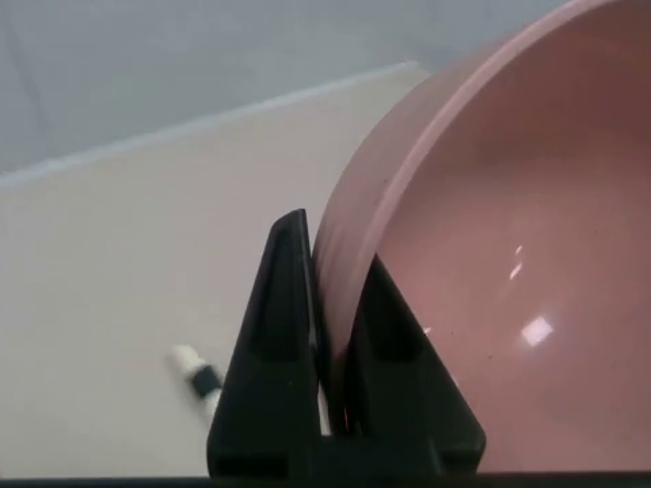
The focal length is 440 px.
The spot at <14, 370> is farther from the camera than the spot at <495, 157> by 19 cm.
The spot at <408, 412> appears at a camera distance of 7 cm.
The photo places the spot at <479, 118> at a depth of 12 cm.
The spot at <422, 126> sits 8 cm from the camera.
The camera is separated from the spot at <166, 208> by 49 cm.
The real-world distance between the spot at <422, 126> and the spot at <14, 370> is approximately 38 cm.
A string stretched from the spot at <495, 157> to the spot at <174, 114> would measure 53 cm.
